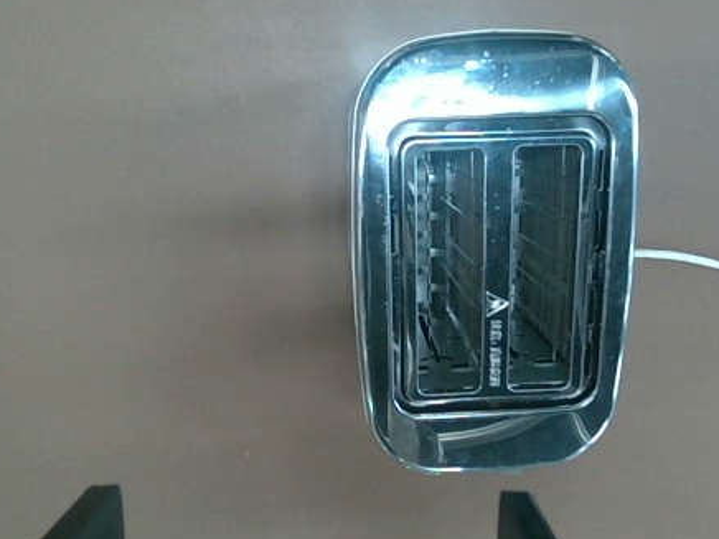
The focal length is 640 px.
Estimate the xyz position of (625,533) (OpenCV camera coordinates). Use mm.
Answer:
(255, 253, 606)

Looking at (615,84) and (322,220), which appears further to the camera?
(322,220)

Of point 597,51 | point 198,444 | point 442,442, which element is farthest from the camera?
point 198,444

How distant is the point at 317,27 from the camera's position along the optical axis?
1.606ft

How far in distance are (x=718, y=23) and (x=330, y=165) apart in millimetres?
325

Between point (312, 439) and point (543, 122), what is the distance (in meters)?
0.36

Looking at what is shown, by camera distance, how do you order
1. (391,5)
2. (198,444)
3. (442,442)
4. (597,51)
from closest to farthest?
1. (597,51)
2. (442,442)
3. (391,5)
4. (198,444)

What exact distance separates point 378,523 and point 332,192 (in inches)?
12.25

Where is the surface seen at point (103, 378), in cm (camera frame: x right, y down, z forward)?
(-22.1, 9.4, 54.8)

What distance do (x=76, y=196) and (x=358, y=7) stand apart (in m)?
0.27

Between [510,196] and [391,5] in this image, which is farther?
[391,5]

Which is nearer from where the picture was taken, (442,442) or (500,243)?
(500,243)

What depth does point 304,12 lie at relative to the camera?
1.597 ft

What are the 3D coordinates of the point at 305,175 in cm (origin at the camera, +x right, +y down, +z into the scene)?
(-4.3, -7.6, 51.5)

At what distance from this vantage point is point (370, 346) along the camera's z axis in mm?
363

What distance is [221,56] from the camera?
0.49 meters

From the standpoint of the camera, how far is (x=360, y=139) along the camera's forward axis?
0.34 m

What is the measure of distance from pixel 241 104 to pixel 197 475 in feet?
1.08

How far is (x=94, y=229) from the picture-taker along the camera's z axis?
518mm

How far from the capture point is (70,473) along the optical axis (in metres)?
0.57

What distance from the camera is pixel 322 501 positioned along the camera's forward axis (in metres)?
0.58

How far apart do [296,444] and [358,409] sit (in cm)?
6.5

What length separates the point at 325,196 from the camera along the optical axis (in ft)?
1.70
